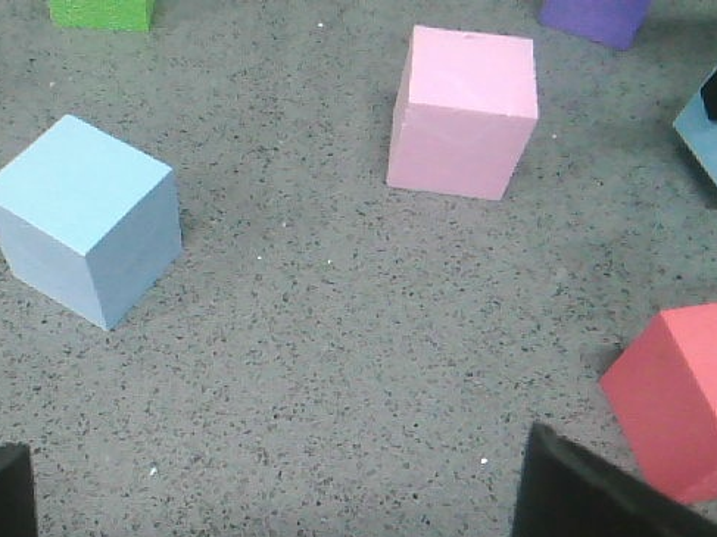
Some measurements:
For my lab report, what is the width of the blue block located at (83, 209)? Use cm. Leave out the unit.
8.3

